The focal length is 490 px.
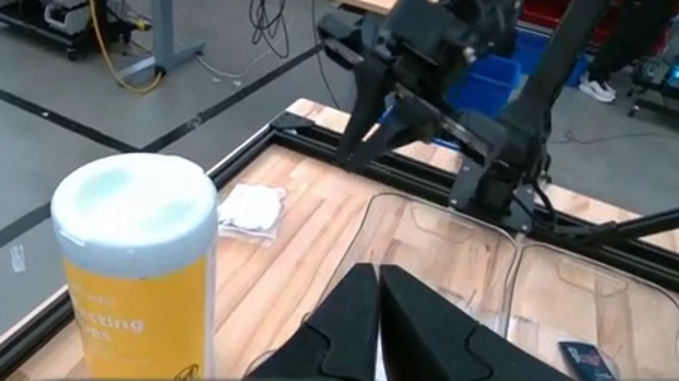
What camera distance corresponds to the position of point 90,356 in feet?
1.19

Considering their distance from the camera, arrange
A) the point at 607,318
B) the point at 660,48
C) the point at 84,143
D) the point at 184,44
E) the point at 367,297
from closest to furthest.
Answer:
the point at 367,297 < the point at 607,318 < the point at 84,143 < the point at 184,44 < the point at 660,48

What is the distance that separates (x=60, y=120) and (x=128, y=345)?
2.30m

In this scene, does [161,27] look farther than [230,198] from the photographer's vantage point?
Yes

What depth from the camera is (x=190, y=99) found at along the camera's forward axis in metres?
2.68

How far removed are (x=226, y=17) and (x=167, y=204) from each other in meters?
3.78

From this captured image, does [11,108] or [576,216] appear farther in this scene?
[11,108]

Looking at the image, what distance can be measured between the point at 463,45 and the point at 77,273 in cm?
31.7

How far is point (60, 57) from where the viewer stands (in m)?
2.77

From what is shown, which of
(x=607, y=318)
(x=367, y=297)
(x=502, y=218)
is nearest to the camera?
(x=367, y=297)

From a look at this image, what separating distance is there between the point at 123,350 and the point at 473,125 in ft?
1.07

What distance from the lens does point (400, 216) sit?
0.71 m

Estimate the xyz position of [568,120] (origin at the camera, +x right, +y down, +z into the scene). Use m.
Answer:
(1.570, -0.478, 3.355)

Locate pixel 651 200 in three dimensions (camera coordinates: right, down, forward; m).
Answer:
(1.714, 0.055, 2.673)

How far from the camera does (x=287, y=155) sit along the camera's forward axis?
2.617ft

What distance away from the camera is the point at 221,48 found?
328.9 cm

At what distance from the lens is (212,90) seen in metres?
2.81

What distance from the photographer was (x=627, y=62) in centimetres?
369.8

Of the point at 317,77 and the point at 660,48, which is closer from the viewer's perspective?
the point at 317,77

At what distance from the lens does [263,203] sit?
670mm

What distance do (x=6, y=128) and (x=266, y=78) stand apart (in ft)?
4.71

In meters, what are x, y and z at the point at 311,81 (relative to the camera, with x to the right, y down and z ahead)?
(-0.179, -0.694, 3.130)

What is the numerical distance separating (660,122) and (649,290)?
3618 millimetres
